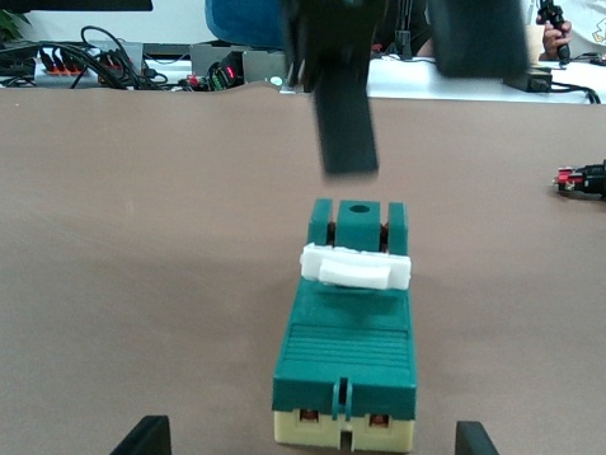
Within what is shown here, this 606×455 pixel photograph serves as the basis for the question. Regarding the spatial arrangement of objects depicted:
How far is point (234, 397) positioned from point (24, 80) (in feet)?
2.686

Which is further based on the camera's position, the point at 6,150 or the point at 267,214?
the point at 6,150

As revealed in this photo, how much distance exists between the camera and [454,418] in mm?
163

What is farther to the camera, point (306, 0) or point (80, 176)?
point (80, 176)

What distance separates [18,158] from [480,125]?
0.474 m

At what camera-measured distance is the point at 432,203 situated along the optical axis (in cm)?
34.7

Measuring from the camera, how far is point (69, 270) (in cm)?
26.4

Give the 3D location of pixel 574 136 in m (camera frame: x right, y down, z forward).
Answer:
(0.298, -0.100, 0.523)

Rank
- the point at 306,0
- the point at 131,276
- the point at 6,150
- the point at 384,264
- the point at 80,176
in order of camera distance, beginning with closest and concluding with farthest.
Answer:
the point at 384,264
the point at 306,0
the point at 131,276
the point at 80,176
the point at 6,150

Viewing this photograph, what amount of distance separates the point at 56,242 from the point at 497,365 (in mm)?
248

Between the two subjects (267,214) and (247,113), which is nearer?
(267,214)

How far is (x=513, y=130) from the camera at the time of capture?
1.793ft

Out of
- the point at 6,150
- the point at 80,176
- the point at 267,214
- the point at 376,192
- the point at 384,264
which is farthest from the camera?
the point at 6,150

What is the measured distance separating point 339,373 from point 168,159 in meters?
0.337

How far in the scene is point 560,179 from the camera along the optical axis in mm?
356

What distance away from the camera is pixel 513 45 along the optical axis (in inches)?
7.30

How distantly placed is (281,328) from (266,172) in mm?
214

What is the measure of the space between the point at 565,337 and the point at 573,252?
9.2 cm

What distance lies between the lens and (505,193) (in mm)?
366

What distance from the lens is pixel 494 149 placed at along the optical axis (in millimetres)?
476

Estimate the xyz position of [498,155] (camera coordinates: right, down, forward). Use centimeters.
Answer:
(18.5, -6.8, 45.8)

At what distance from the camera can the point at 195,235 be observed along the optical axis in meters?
0.300

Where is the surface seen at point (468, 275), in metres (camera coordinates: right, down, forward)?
(0.088, 0.025, 0.255)
